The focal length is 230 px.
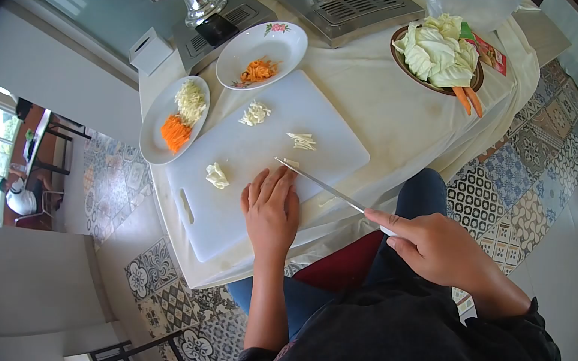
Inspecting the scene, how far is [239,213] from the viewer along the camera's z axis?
38.4cm

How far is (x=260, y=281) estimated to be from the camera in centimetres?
33.0

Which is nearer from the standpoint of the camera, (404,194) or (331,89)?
(331,89)

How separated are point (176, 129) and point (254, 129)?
0.18 metres

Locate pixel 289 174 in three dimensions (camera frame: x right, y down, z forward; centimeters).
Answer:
(0.1, -0.9, 34.8)

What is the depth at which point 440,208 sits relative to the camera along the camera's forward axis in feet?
1.63

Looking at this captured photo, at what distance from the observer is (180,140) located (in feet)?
1.44

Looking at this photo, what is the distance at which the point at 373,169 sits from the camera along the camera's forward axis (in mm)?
347

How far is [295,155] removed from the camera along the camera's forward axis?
37.5 cm

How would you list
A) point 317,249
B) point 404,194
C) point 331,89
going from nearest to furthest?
point 331,89 < point 404,194 < point 317,249

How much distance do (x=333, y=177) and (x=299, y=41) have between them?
0.30 meters

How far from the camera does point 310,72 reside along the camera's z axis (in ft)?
1.37

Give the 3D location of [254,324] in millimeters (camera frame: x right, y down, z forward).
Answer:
(-61, 240, 330)

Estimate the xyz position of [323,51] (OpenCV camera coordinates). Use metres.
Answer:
(0.069, -0.271, 0.424)

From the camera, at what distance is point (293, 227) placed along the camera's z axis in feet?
1.09

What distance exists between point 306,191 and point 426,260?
0.21 meters

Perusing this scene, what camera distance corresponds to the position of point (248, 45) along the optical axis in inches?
17.76

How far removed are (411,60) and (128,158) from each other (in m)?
2.08

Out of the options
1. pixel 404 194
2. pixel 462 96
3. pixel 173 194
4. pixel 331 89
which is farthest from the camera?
pixel 404 194

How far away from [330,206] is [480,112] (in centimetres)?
28.3

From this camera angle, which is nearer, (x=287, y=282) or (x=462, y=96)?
(x=462, y=96)

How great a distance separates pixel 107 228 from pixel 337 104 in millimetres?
2180

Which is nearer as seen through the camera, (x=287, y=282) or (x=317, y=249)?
(x=287, y=282)
